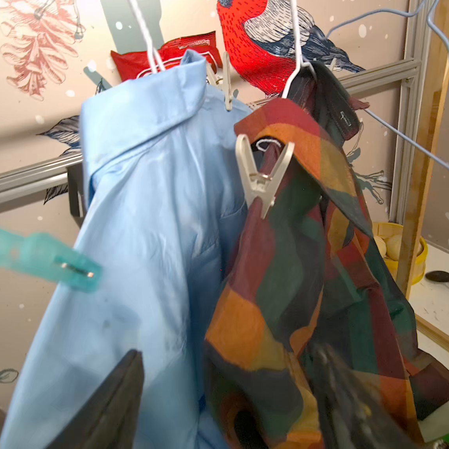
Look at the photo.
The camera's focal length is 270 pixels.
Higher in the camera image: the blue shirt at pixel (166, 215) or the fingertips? The blue shirt at pixel (166, 215) is higher in the camera image.
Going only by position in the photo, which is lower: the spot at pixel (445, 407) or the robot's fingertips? The spot at pixel (445, 407) is lower in the photo.
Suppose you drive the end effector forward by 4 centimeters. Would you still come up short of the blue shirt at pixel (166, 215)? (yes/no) yes
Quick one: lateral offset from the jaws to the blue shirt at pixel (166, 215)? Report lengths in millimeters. Around 40 millimeters left.
